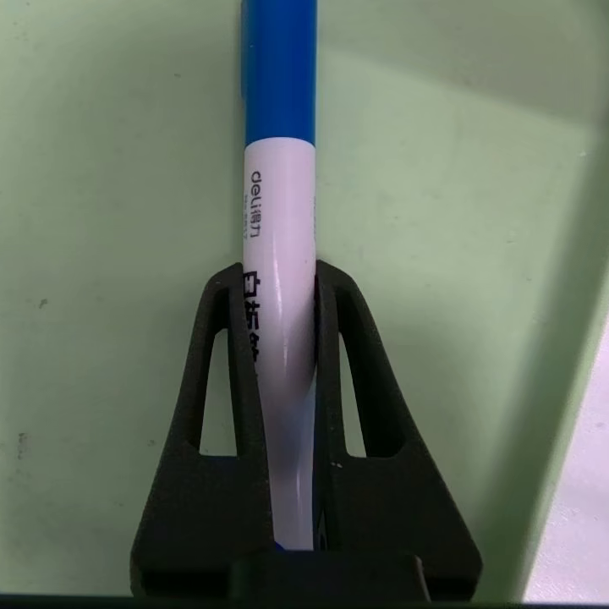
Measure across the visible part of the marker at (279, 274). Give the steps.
True size ≈ 1.5 cm
Endpoints: (244, 274), (314, 274)
Size in pixels = 314 - 244 = 70 px
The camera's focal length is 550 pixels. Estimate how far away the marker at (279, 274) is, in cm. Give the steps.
Distance = focal length · true size / size in pixels = 550 · 1.5 / 70 = 11.8 cm
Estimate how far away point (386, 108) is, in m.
0.14
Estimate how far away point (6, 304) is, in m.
0.13
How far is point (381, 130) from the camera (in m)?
0.14
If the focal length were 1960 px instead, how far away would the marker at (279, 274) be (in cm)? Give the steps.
Distance = focal length · true size / size in pixels = 1960 · 1.5 / 70 = 42.0 cm
